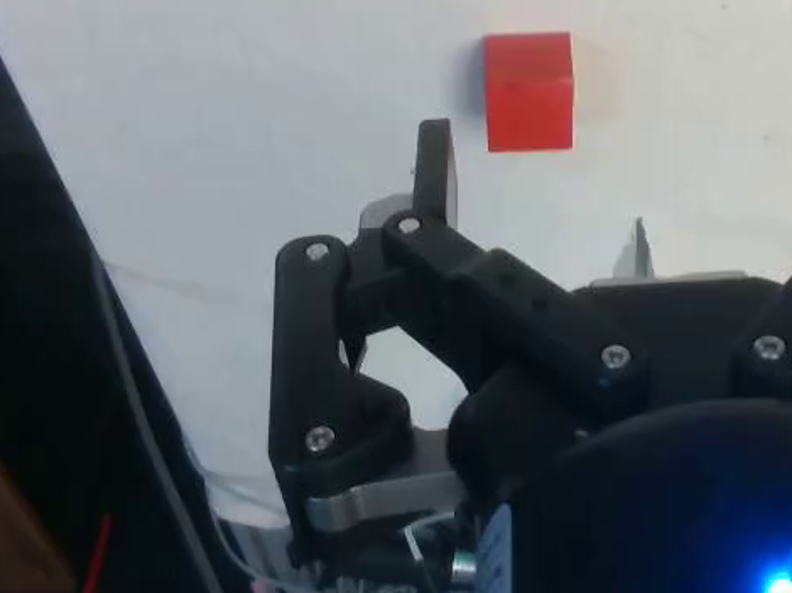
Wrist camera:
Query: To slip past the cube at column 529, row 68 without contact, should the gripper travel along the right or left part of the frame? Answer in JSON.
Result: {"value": "left"}
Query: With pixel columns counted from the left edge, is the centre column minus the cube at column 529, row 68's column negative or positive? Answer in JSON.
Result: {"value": "negative"}
